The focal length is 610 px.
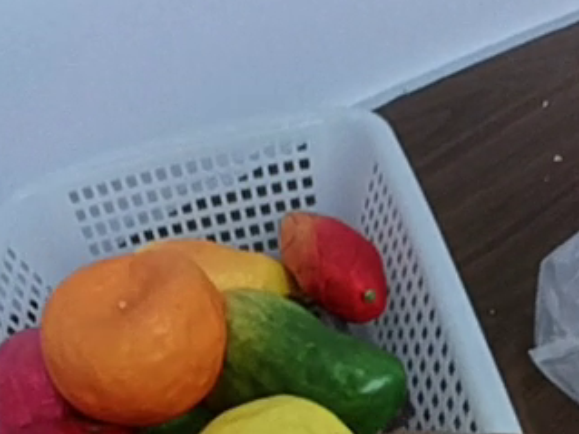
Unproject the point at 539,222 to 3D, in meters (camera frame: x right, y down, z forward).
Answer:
(0.190, 0.001, 0.440)

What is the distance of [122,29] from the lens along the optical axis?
0.431m

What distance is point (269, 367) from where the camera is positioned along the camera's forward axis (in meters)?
0.254

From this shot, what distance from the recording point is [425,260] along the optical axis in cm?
29.2

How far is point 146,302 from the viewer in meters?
0.233

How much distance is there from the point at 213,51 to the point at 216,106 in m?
0.049

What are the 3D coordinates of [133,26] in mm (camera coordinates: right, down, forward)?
(-118, -141, 434)

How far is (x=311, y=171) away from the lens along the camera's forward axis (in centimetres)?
40.7

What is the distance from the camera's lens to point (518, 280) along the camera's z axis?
0.403m

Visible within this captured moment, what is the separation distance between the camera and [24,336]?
269 mm

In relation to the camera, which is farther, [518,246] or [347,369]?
[518,246]

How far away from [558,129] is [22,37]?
0.450 m

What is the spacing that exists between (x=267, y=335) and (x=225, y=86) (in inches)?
11.80

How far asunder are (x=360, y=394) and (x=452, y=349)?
0.156 feet

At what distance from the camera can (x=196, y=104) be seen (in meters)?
0.503

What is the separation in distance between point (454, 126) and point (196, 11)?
0.248 meters

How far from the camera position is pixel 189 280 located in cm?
24.3

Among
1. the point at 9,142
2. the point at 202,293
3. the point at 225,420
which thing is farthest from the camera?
the point at 9,142

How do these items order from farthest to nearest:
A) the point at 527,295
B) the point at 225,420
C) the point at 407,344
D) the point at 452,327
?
the point at 527,295, the point at 407,344, the point at 452,327, the point at 225,420

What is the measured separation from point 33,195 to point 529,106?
438mm

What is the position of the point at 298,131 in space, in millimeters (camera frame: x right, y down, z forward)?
(5, -55, 394)

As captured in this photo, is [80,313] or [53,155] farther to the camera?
[53,155]

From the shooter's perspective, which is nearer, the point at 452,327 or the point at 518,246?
the point at 452,327
